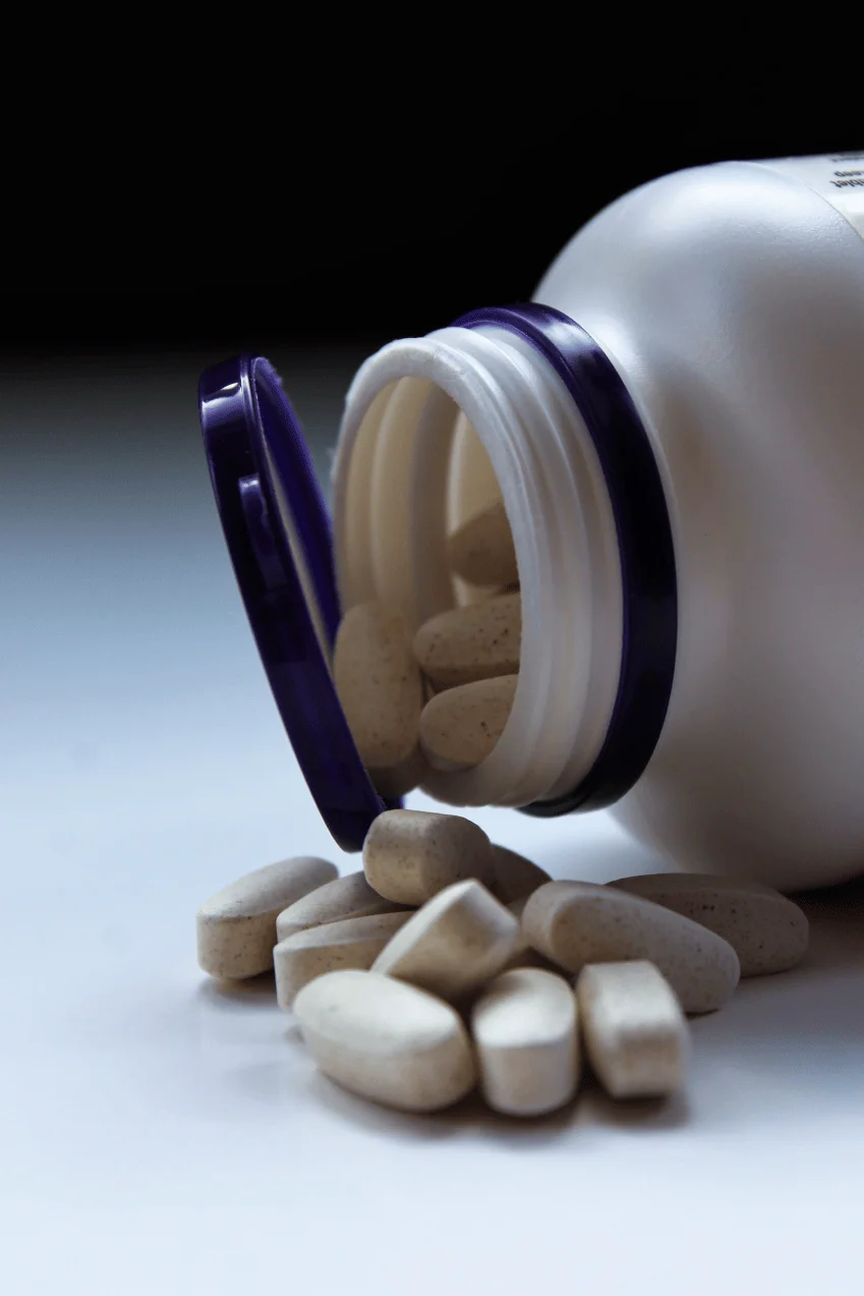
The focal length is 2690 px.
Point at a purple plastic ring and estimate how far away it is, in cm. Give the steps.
Position in the image: (632, 547)
Edge pixels: (574, 322), (632, 784)
Size in the image = sqrt((632 - 574)**2 + (784 - 322)**2) = 466 px
True size ~ 4.2 cm
Depth = focal length * true size / size in the image = 2690 * 4.2 / 466 = 24.2 cm
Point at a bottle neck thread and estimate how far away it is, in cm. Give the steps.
Position in the image: (552, 527)
Edge pixels: (451, 329), (611, 800)
Size in the image = sqrt((611 - 451)**2 + (800 - 329)**2) = 497 px
True size ~ 4.5 cm
Depth = focal length * true size / size in the image = 2690 * 4.5 / 497 = 24.4 cm
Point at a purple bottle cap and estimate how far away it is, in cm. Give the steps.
Position in the image: (284, 577)
Edge pixels: (233, 359), (354, 849)
Size in the image = sqrt((354 - 233)**2 + (849 - 359)**2) = 505 px
True size ~ 4.6 cm
Depth = focal length * true size / size in the image = 2690 * 4.6 / 505 = 24.5 cm
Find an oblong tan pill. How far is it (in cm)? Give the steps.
Position in the image: (631, 936)
Edge pixels: (527, 902), (737, 977)
Size in the image = sqrt((737 - 527)**2 + (977 - 902)**2) = 223 px
True size ~ 1.9 cm
Depth = focal length * true size / size in the image = 2690 * 1.9 / 223 = 22.9 cm
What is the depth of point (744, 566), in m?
0.240
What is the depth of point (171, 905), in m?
0.266
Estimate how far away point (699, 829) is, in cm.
25.4
